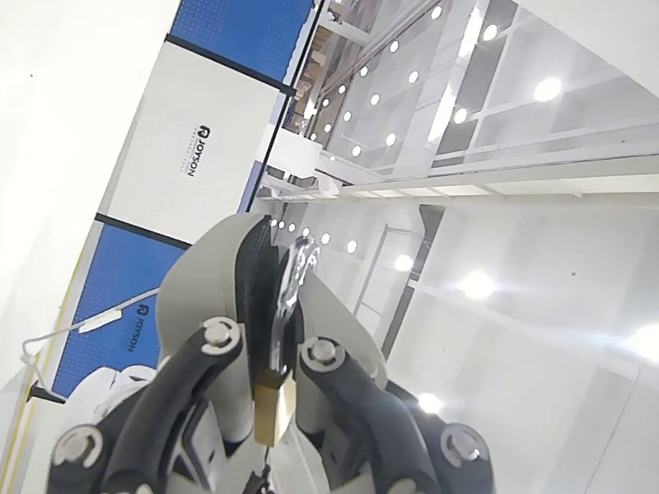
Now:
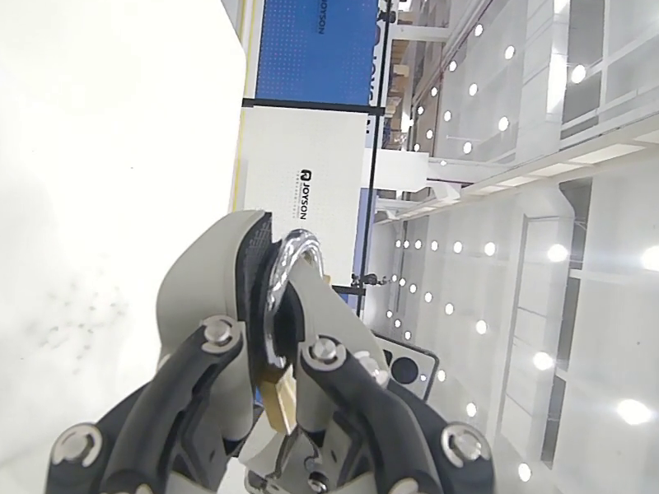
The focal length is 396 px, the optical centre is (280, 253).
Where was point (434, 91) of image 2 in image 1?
[342, 89]
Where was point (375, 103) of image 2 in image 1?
[288, 82]
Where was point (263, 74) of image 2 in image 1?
[184, 11]
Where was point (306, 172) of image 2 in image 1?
[204, 129]
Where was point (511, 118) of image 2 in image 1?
[398, 136]
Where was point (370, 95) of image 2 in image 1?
[285, 73]
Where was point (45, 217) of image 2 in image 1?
out of view
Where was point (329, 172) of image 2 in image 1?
[227, 135]
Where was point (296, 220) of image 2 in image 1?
[184, 175]
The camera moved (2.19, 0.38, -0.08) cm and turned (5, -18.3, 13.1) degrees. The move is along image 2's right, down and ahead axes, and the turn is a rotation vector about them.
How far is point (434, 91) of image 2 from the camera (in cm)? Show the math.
Match in image 1: (342, 89)
Lens distortion: small
Without the rotation = (342, 89) rotated by (-5, 18.3, -13.1) degrees = (438, 90)
Shift in x = 438 - 434 = 4 px, too small to triangulate
Estimated depth ≈ 582.2 cm
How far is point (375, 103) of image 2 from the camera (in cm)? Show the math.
Match in image 1: (288, 82)
Lens distortion: small
Without the rotation = (288, 82) rotated by (-5, 18.3, -13.1) degrees = (379, 103)
Shift in x = 379 - 375 = 4 px, too small to triangulate
Estimated depth ≈ 294.9 cm
